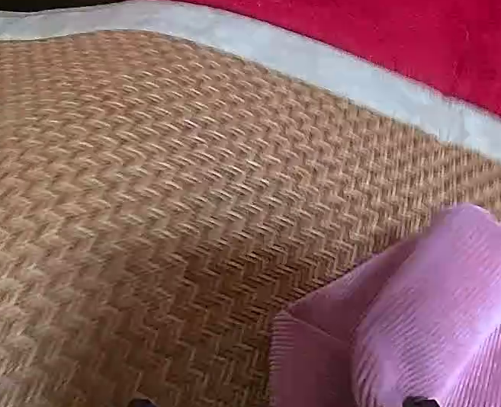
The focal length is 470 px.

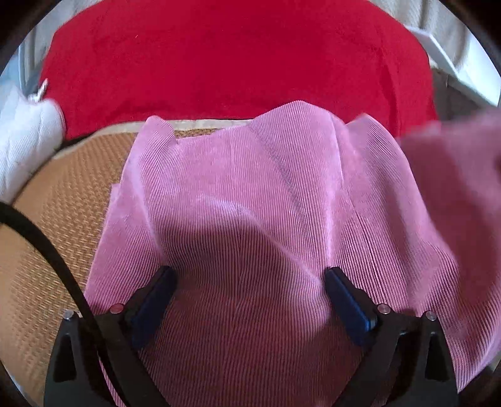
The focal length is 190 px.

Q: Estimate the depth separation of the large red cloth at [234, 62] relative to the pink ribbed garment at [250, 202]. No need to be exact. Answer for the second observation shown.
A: Estimated 126 mm.
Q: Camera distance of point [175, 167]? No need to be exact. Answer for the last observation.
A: Roughly 145 mm from the viewpoint.
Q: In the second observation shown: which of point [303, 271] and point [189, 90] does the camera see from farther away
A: Point [189, 90] is further away.
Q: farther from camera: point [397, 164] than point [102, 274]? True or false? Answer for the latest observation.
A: True.
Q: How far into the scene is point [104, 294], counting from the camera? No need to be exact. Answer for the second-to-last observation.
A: Maybe 144 mm.
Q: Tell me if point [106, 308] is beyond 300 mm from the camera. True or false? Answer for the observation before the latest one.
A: False.
